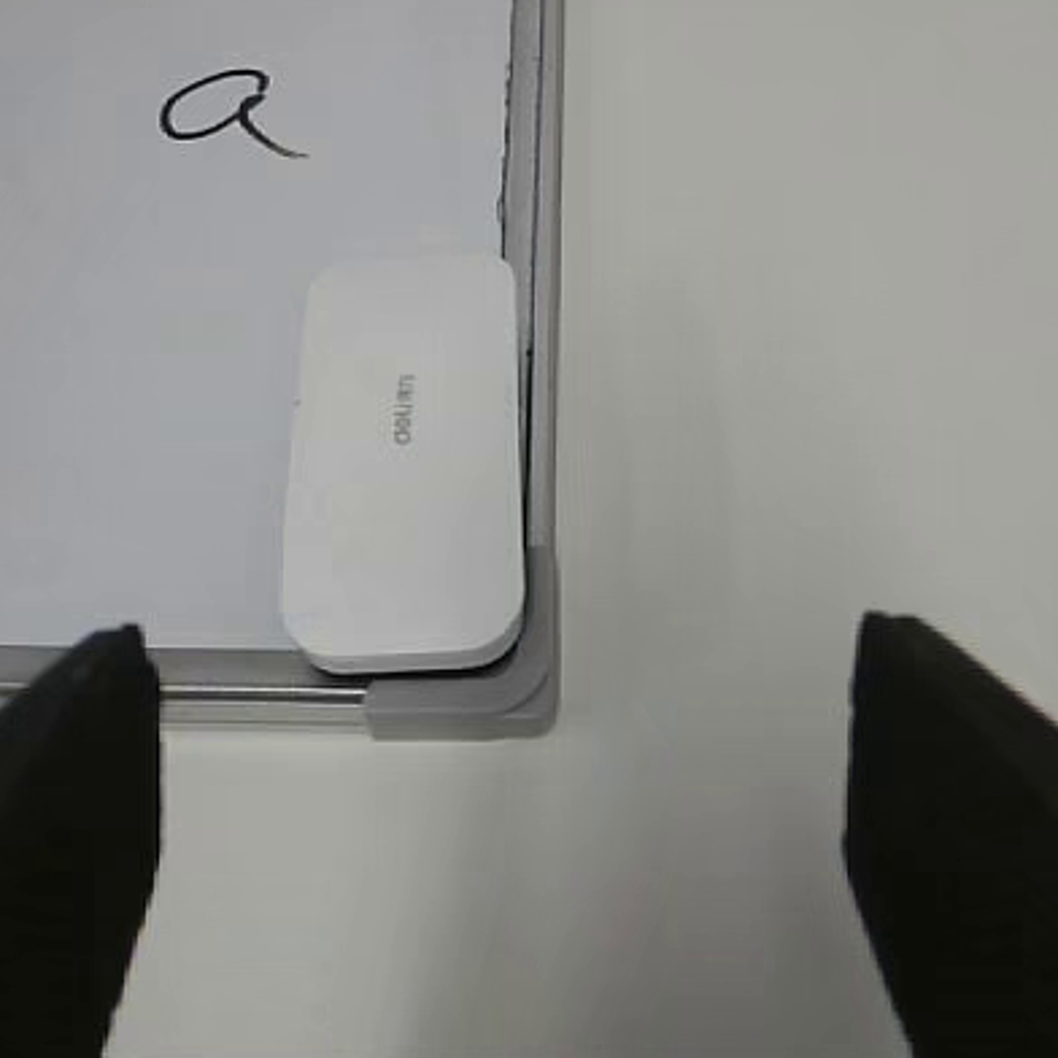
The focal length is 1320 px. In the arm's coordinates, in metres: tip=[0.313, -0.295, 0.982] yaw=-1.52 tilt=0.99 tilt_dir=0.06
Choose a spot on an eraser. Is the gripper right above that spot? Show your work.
Eraser: at (403, 465)
Spot straight below the gripper: (506, 1049)
Gap right in the image ≈ -0.024 m
Gap up in the image ≈ 0.134 m
Image right, in the arm's axes = (cos(yaw), sin(yaw)) = (cos(-1.52), sin(-1.52)) = (0.051, -0.999)
Image up, in the arm's axes = (-sin(yaw), cos(yaw)) = (0.999, 0.051)
Move = gap right × image right + gap up × image up = -0.024 × (0.051, -0.999) + 0.134 × (0.999, 0.051) = (0.133, 0.031) m
New position = tip + move = (0.313, -0.295) + (0.133, 0.031) = (0.446, -0.264) m
Length of the move = √(0.133² + 0.031²) = 0.137 m
Lined up (within 0.02 m)? 0.137 ≥ 0.02, so no
